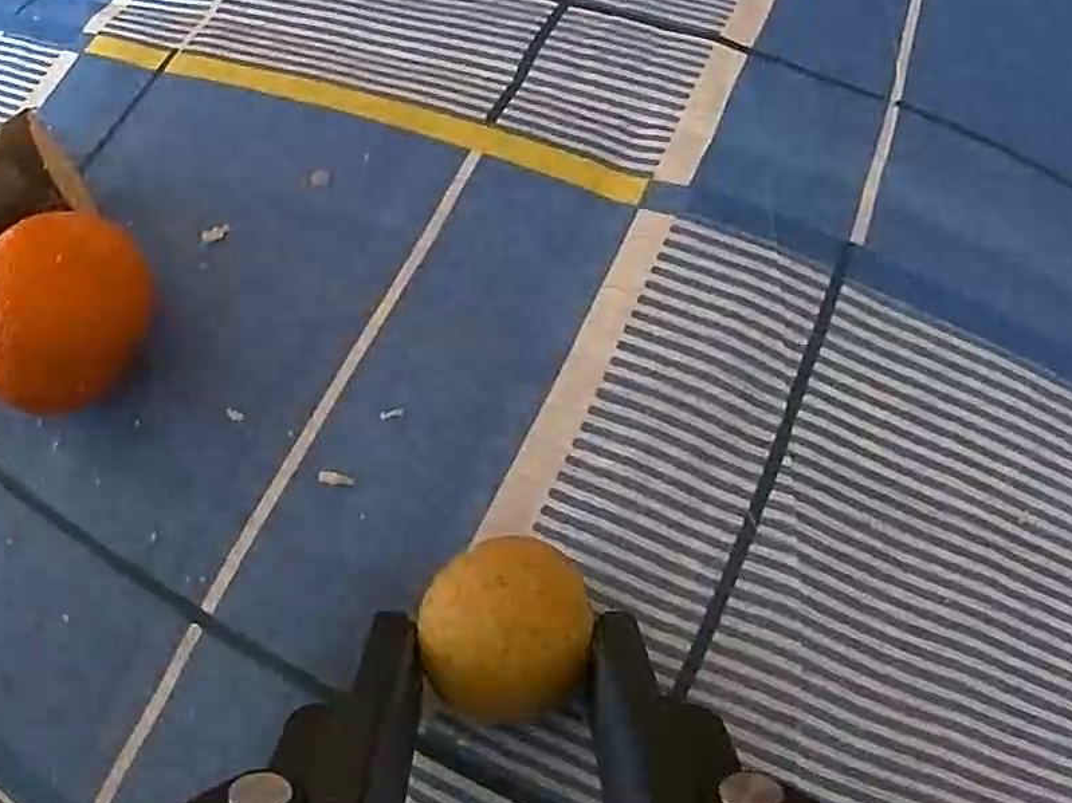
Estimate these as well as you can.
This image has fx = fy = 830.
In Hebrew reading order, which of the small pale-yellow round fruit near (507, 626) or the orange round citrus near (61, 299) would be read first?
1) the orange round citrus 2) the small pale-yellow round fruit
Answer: 2) the small pale-yellow round fruit
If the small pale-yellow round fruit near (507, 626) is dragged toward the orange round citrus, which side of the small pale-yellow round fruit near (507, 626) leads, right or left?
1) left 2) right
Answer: 1) left
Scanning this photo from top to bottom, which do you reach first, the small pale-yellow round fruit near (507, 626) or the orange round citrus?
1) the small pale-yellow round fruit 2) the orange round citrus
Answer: 2) the orange round citrus
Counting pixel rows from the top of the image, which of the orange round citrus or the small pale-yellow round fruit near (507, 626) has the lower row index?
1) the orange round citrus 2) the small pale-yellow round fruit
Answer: 1) the orange round citrus
